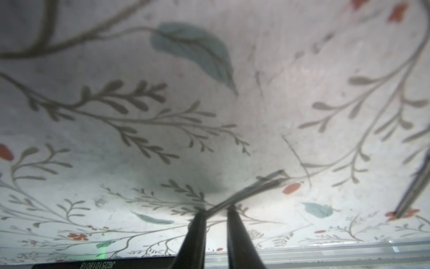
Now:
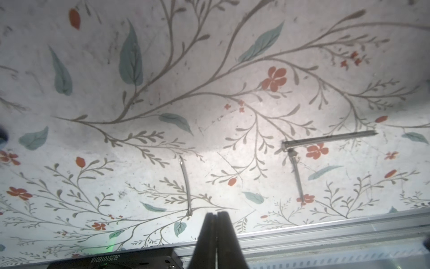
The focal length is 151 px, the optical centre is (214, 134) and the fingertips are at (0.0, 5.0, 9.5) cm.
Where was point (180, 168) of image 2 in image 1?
[200, 165]
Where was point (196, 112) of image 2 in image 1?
[261, 22]
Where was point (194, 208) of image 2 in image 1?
[216, 221]
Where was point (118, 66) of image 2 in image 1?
out of view
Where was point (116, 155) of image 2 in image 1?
[68, 140]
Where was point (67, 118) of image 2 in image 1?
out of view
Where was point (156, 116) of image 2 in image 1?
[144, 34]
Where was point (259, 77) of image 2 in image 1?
out of view
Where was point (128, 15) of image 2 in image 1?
out of view
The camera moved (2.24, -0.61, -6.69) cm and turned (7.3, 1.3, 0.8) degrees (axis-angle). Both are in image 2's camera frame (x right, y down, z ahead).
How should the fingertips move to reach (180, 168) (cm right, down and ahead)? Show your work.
Match in image 1: (200, 165)
Lens distortion: small
Without the rotation = (200, 165) rotated by (-7.3, -1.3, -0.8) degrees = (197, 186)
Disparity in y = 186 - 168 = 18 px
Pixels from centre = 186 - 134 = 52 px
Depth = (focal length * move down - pixels from centre * move ahead) / disparity = (151 * (-0.61) - 52 * (-6.69)) / 18 = (-92.11 - (-347.88)) / 18 = 255.77 / 18 = 14.2 cm
Right of the camera: about -3.2 cm
Down from the camera: about 3.0 cm
Offset = (right, down, depth) - fingertips = (-3.2, 3.0, 14.2) - (0.0, 5.0, 9.5) = (-3.2, -2.0, 4.7) cm
Between the fingers? no
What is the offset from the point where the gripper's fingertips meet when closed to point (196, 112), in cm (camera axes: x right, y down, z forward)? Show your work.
Match in image 1: (261, 22)
Lens distortion: small
Without the rotation = (261, 22) rotated by (-7.3, -1.3, -0.8) degrees = (252, 49)
Disparity in y = 49 - 112 = -63 px
Pixels from centre = 49 - 134 = -85 px
Depth = (focal length * move down - pixels from centre * move ahead) / disparity = (151 * (-0.61) - (-85) * (-6.69)) / (-63) = (-92.11 - 568.65) / (-63) = -660.76 / (-63) = 10.5 cm
Right of the camera = (x - centre x) * depth / focal length = (196 - 214) * 10.5 / 151 = -1.3 cm
Down from the camera = (y - centre y) * depth / focal length = (112 - 134) * 10.5 / 151 = -1.5 cm
Offset = (right, down, depth) - fingertips = (-1.3, -1.5, 10.5) - (0.0, 5.0, 9.5) = (-1.3, -6.5, 1.0) cm
Between the fingers? no
